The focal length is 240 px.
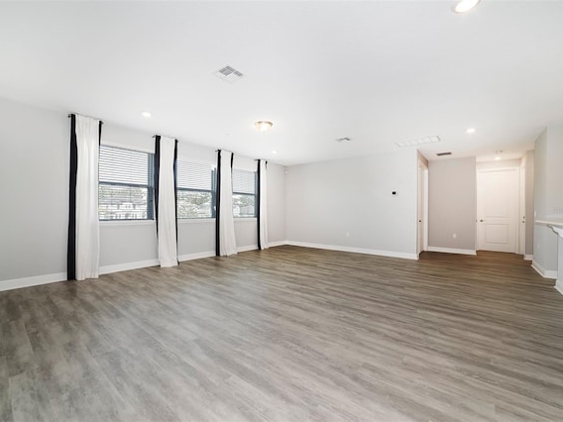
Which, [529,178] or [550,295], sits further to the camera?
[529,178]

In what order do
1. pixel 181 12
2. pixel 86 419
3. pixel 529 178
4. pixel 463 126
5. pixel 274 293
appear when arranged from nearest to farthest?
1. pixel 86 419
2. pixel 181 12
3. pixel 274 293
4. pixel 463 126
5. pixel 529 178

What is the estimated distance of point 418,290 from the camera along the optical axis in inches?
145

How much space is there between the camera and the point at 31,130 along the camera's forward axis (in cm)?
353

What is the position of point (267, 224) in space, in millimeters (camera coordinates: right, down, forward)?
(-513, 445, 7852)

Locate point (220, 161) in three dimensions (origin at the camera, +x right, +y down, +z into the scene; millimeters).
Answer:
(-1636, -1294, 6193)

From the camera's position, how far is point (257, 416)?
136 centimetres

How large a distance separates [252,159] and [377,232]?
13.8 ft

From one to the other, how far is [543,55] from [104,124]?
6.15 metres

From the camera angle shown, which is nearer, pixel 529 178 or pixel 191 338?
pixel 191 338

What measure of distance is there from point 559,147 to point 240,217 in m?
6.84

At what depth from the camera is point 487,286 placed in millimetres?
3963

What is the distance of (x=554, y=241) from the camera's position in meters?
4.45

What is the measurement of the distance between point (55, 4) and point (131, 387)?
292cm

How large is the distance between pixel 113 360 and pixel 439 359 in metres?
2.62

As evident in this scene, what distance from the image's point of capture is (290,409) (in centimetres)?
142

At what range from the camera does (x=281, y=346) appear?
6.89ft

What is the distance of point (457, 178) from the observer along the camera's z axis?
715 cm

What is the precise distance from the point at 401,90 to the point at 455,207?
551 cm

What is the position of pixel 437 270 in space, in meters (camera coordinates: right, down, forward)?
(3.13, 1.21, 4.95)

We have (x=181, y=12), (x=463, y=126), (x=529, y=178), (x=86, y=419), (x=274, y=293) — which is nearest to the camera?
(x=86, y=419)

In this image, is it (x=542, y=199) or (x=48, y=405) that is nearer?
(x=48, y=405)

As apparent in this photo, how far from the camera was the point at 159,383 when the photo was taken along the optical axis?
1.60m
